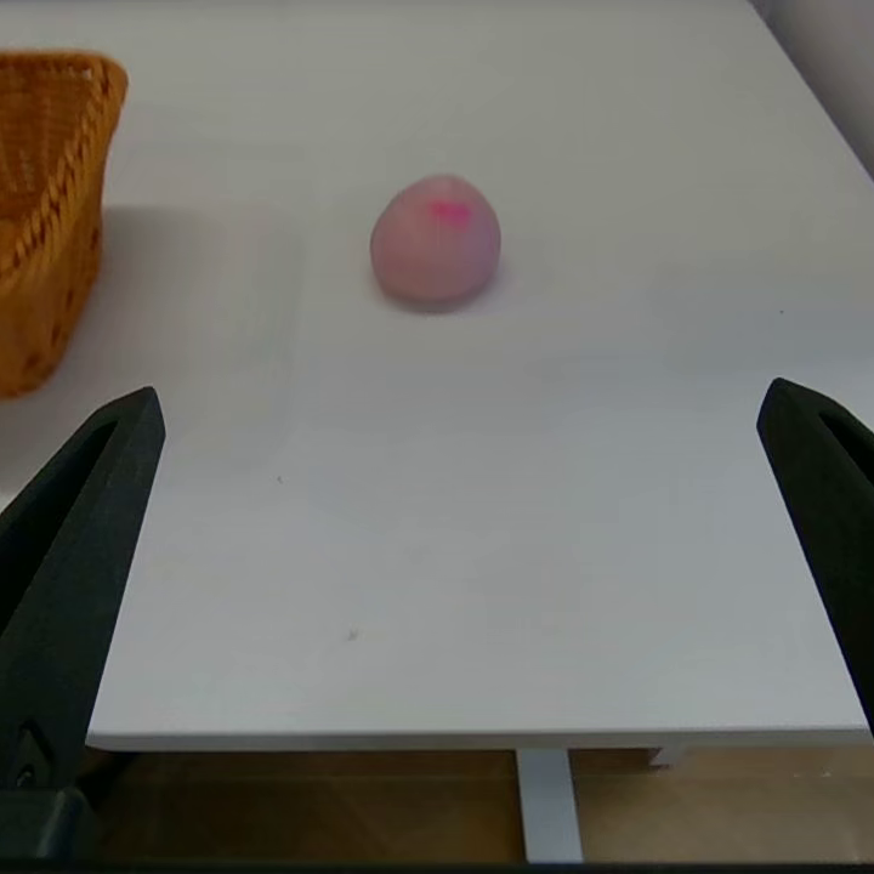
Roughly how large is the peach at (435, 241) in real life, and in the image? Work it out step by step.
Actual size ≈ 6.4 cm
Edge pixels: (435, 175), (435, 312)
Apparent size = 312 - 175 = 137 px
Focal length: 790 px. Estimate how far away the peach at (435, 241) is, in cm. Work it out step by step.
Distance from the camera = focal length * actual size / apparent size = 790 * 6.4 / 137 = 36.9 cm
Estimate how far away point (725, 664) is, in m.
0.264
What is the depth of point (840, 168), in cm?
46.0
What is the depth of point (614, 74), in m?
0.535
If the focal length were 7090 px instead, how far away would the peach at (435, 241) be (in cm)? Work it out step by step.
Distance from the camera = focal length * actual size / apparent size = 7090 * 6.4 / 137 = 331.2 cm
